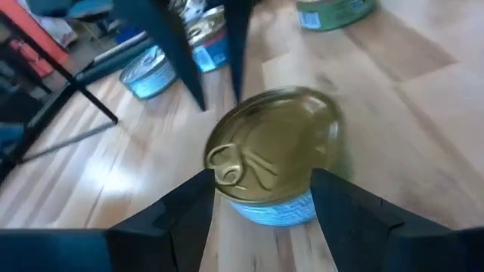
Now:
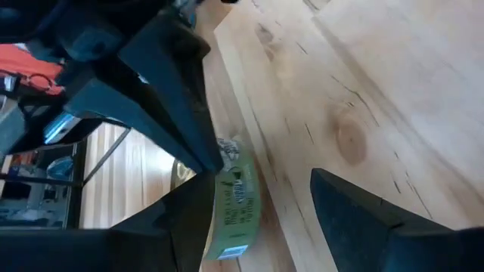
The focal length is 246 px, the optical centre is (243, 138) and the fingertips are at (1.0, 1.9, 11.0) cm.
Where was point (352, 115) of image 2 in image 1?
[439, 200]
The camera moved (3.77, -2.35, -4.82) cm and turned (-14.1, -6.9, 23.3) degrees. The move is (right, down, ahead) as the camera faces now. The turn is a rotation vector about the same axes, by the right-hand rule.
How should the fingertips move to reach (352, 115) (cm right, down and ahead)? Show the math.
Match in image 1: (439, 200)
Lens distortion: small
With the camera's turn undone = (439, 200) rotated by (14.1, 6.9, -23.3) degrees = (492, 45)
Parallax in x = 492 − 352 = 140 px
Pixels from centre = 492 − 243 = 249 px
Depth = (focal length × move right − pixels from centre × move ahead) / parallax = (246 × 3.77 − 249 × (-4.82)) / 140 = (927.42 − (-1200.18)) / 140 = 2127.6 / 140 = 15.2 cm
Right of the camera = (x − centre x) × depth / focal length = (352 − 243) × 15.2 / 246 = 6.7 cm
Down from the camera = (y − centre y) × depth / focal length = (115 − 138) × 15.2 / 246 = -1.4 cm
From the fingertips = (right, down, depth) − fingertips = (6.7, -1.4, 15.2) − (1.0, 1.9, 11.0) = (5.7, -3.3, 4.2) cm
Between the fingers? no
